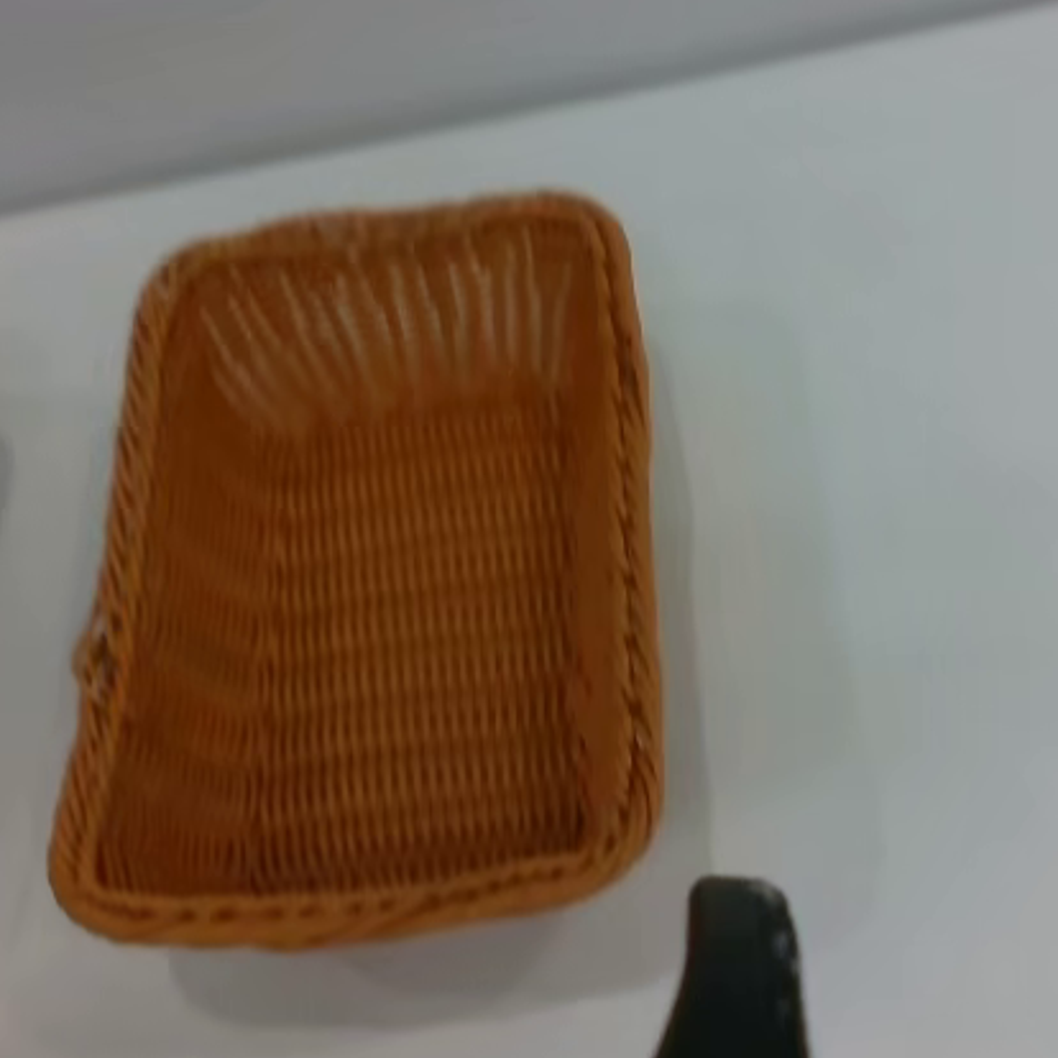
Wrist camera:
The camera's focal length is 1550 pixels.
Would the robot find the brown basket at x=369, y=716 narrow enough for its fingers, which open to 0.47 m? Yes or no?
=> yes
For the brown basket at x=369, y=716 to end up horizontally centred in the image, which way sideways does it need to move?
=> right
